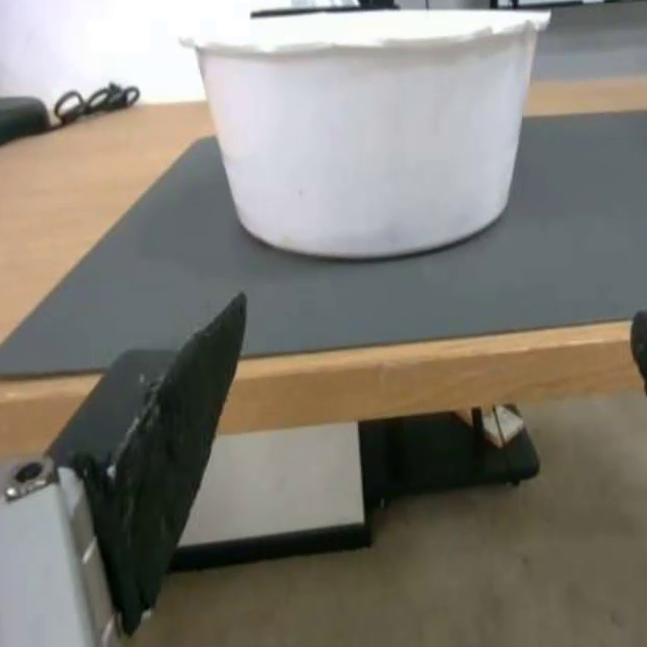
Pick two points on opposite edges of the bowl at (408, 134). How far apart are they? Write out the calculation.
Real span ≈ 18.1 cm
Edges: (215, 134), (519, 134)
Span in pixels = 519 − 215 = 304 px
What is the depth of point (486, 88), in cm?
27.1
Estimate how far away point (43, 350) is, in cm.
23.9
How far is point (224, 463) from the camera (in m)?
1.083
